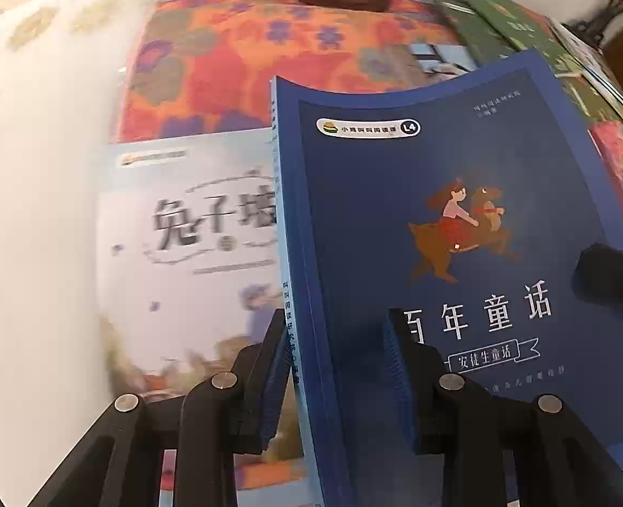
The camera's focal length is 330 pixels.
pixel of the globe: no globe in this image
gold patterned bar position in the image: not found
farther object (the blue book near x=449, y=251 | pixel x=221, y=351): pixel x=221, y=351
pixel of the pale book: x=191, y=251
